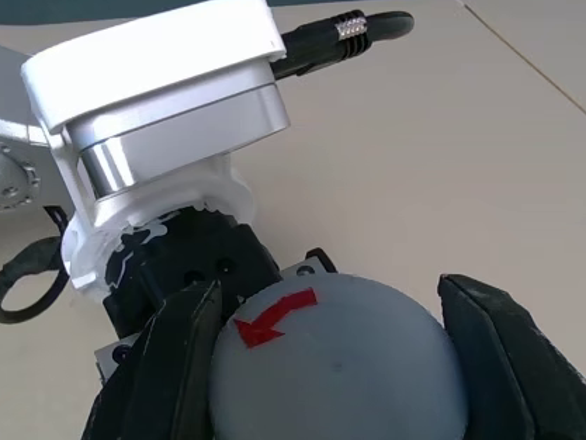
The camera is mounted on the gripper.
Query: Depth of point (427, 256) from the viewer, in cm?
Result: ~39.6 centimetres
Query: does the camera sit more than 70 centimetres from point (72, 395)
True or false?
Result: False
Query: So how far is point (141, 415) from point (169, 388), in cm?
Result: ~0.6 centimetres
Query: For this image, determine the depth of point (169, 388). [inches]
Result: ~3.3 inches
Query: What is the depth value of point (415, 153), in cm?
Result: ~48.6 centimetres
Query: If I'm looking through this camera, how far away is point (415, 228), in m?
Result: ~0.416 metres
